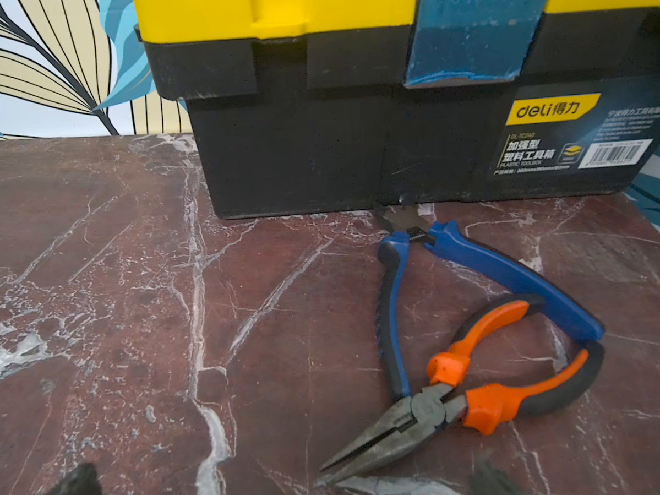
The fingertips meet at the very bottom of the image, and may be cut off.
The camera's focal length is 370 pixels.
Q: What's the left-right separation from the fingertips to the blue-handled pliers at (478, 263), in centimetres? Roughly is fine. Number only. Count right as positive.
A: 13
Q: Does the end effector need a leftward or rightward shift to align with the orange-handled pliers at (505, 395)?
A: right
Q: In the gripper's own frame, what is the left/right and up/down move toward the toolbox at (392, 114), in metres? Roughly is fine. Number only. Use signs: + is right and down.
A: (0.07, -0.06)
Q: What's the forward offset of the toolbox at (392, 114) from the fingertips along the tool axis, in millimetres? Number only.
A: 193
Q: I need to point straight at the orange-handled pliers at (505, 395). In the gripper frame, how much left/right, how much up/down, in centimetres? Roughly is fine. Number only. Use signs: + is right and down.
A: (11, 4)
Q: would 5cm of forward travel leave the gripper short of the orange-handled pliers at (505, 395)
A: yes
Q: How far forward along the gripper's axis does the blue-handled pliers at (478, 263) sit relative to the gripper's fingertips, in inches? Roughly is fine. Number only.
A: 6
